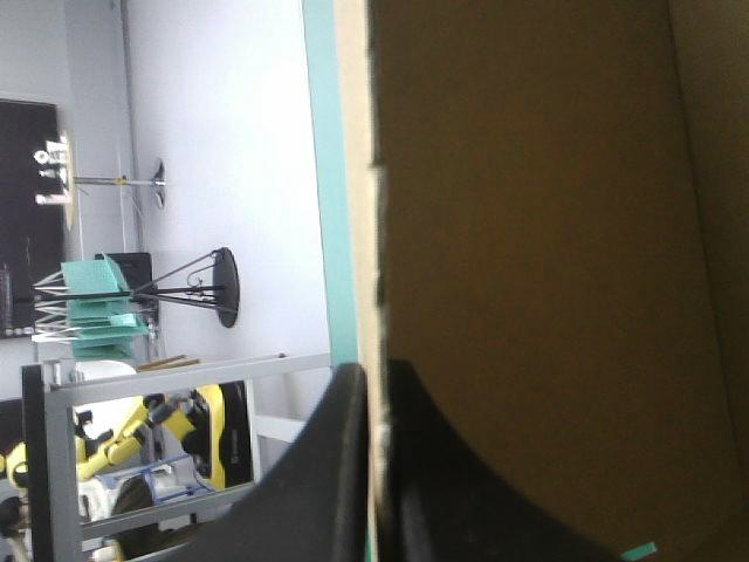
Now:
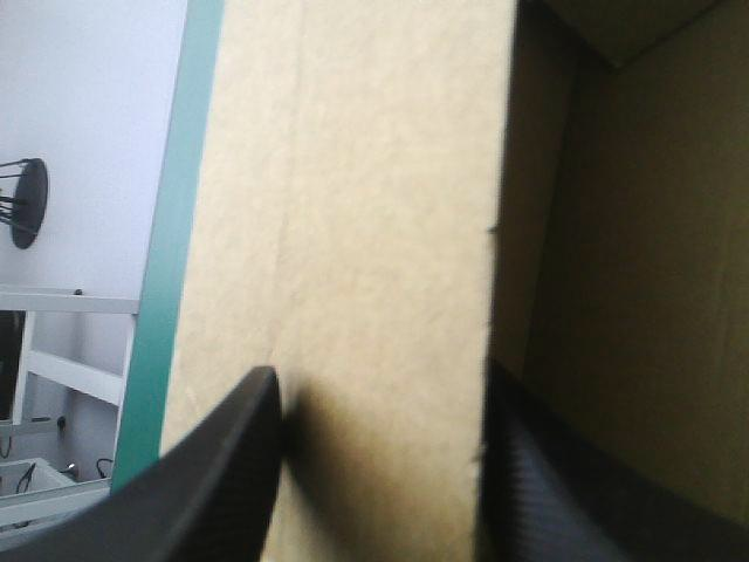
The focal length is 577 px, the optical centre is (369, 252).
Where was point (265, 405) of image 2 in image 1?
on the gripper
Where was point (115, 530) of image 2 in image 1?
on the gripper
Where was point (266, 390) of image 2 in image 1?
on the gripper
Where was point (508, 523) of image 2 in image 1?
on the gripper
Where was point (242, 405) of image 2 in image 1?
on the gripper
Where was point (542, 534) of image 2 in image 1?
on the gripper
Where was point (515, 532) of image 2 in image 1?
on the gripper
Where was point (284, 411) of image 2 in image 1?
on the gripper
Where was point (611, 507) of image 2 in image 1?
on the gripper
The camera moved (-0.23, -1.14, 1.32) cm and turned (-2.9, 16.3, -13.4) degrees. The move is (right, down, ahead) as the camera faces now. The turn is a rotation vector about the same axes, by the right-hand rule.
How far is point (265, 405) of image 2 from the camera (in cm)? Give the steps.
Same point in image 1: it moves with the camera, so can't triangulate
Depth by eye ~ 9.9 cm
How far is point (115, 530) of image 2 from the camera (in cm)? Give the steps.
Same point in image 1: it moves with the camera, so can't triangulate
Depth by eye ~ 6.5 cm
